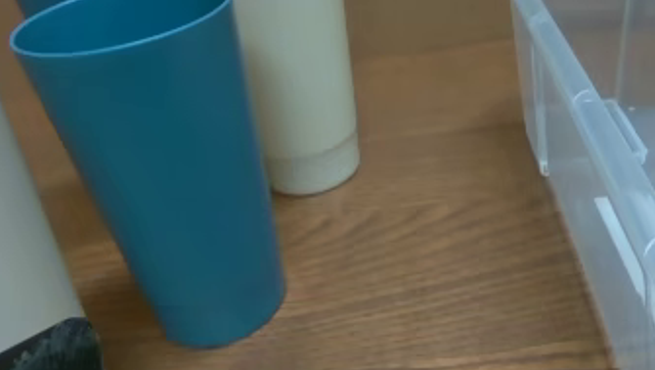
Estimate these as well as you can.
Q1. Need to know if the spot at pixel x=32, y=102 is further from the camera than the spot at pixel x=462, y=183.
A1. yep

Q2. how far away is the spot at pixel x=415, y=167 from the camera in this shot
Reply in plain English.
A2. Depth: 44.0 cm.

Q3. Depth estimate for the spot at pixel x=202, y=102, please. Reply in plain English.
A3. The depth is 26.4 cm.

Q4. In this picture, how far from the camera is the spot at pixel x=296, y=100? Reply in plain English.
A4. Depth: 38.9 cm.

